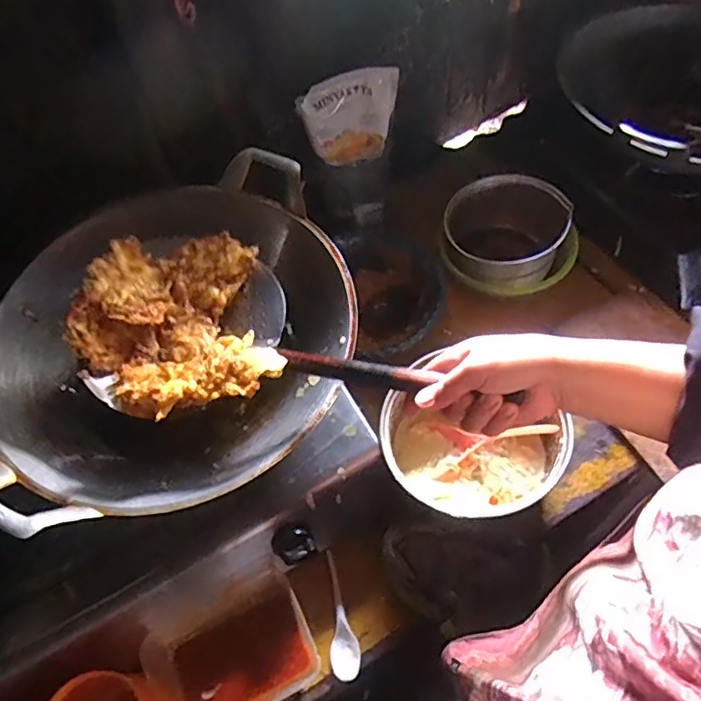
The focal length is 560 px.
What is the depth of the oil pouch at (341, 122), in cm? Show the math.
Opposite edges: (295, 108), (394, 108)
True size parallel to the image plane ≈ 13.2 cm
Size in pixels = 394 − 295 = 99 px
Depth = focal length × true size / size in pixels = 560 × 13.2 / 99 = 74.7 cm
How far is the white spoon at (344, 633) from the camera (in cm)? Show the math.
Opposite edges: (331, 552), (335, 677)
True size parallel to the image plane ≈ 14.4 cm
Size in pixels = √((335 − 331)² + (677 − 552)²) = 125 px
Depth = focal length × true size / size in pixels = 560 × 14.4 / 125 = 64.5 cm
